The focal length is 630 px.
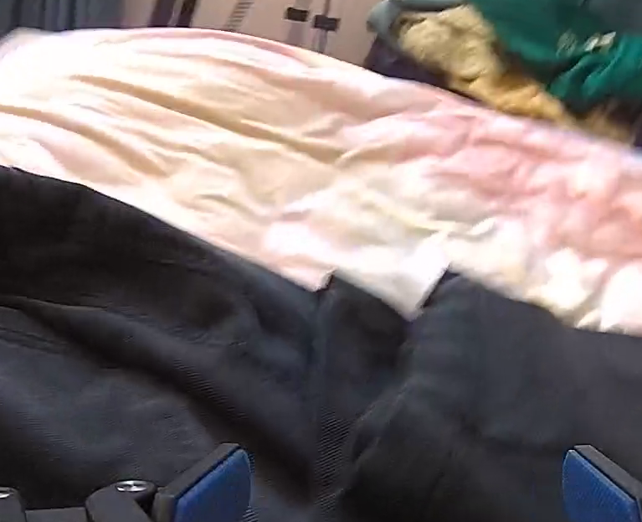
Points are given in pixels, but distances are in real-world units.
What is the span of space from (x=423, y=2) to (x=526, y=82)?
319mm

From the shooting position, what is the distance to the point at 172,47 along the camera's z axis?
496 mm

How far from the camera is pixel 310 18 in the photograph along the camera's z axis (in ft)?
3.886

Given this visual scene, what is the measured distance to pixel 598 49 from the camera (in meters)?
1.300

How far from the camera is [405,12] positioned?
142.4 cm

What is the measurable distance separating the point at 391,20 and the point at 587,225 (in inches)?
42.27

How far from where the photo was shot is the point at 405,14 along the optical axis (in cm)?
142.2

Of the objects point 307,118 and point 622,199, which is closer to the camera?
point 307,118

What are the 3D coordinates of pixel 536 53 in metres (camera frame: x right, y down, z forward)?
(0.495, -0.500, 1.359)

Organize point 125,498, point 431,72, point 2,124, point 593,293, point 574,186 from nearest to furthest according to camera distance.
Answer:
point 125,498 < point 2,124 < point 593,293 < point 574,186 < point 431,72

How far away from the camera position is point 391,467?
0.693 ft

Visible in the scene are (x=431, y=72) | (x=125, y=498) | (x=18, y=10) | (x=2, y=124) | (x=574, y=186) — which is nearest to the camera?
(x=125, y=498)

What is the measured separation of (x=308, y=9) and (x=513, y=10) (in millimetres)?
551

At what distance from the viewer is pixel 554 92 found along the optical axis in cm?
133.3

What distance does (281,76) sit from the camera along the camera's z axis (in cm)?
52.1

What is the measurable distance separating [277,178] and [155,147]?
0.283 ft

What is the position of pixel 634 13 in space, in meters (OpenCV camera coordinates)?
(0.895, -0.753, 1.577)

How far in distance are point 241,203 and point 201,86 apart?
13.5cm

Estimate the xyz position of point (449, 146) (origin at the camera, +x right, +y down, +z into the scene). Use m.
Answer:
(0.110, -0.101, 0.533)

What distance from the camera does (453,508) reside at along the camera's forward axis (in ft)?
0.679

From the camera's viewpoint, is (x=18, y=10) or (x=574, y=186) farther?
(x=18, y=10)

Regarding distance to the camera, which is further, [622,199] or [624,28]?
[624,28]

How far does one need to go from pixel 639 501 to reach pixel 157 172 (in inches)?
13.77
